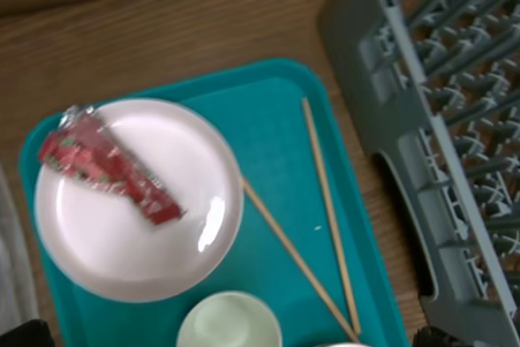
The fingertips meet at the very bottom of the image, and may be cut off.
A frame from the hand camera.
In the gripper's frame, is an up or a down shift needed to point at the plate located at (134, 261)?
Down.
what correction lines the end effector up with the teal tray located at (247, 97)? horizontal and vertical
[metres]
0.013 meters to the right, 0.006 meters up.
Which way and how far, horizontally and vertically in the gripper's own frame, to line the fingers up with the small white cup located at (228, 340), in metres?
0.005 meters to the left, 0.193 meters down.
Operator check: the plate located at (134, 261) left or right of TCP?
Left.
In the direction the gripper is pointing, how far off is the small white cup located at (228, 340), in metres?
0.189 meters.
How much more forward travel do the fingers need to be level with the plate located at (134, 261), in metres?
0.221 meters.
